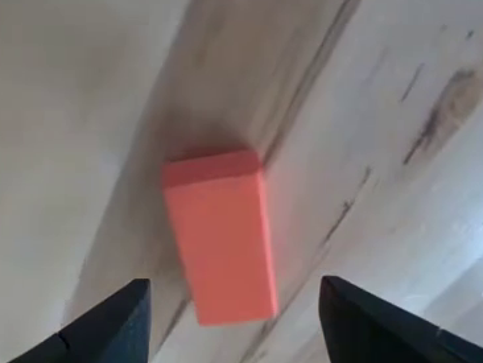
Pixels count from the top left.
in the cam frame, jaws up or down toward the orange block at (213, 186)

up

